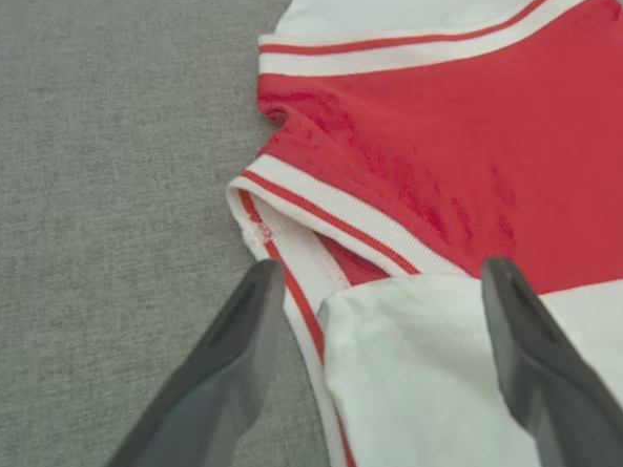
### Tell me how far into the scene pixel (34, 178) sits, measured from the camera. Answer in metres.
0.186

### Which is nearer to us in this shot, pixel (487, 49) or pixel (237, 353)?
pixel (237, 353)

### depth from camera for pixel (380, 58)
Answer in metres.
0.205

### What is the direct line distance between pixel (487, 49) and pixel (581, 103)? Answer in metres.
0.045

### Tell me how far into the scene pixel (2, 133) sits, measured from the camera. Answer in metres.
0.198

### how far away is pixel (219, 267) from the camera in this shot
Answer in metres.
0.168

